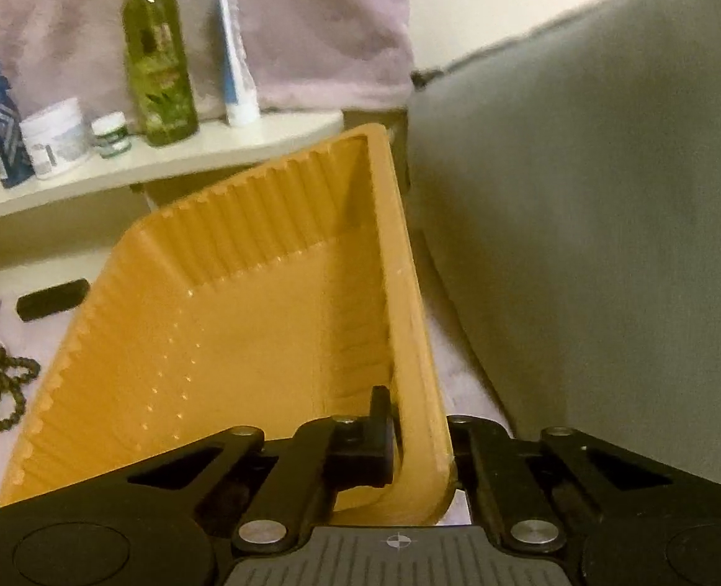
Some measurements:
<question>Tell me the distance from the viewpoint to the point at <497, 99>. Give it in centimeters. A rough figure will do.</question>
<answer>~23 centimeters.</answer>
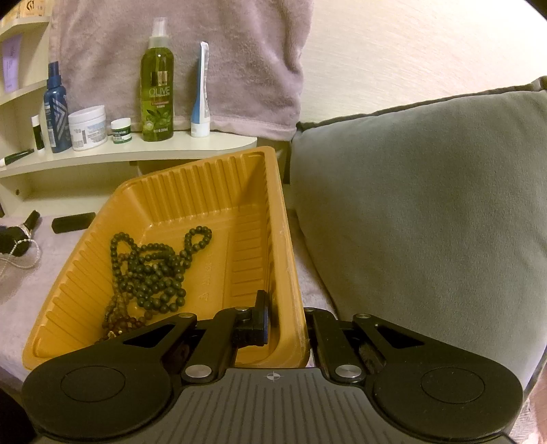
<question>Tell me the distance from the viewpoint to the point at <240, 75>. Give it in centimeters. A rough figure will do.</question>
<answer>~32 centimeters.</answer>
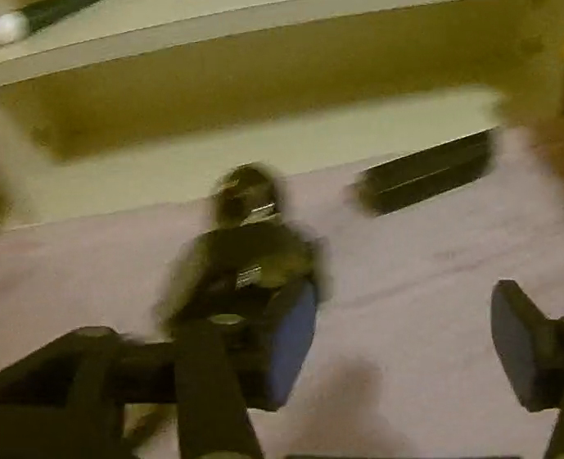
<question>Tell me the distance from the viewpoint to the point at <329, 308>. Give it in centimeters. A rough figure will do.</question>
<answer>~26 centimeters.</answer>
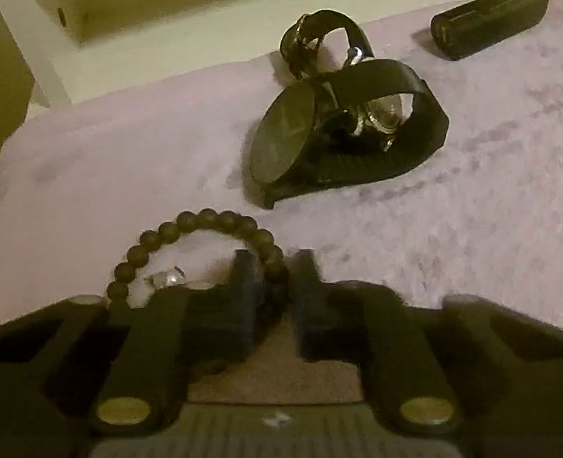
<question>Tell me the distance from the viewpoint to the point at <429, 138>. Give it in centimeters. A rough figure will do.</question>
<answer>~18 centimeters.</answer>
